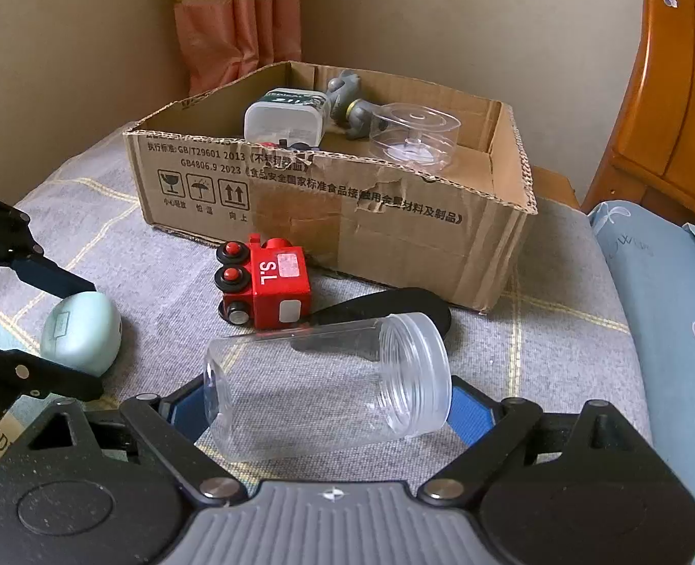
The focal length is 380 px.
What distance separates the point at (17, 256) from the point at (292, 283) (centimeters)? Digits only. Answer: 15.9
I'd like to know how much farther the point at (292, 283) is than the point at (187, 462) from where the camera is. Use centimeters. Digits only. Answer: 12.9
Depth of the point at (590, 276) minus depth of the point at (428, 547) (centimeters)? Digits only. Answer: 21.9
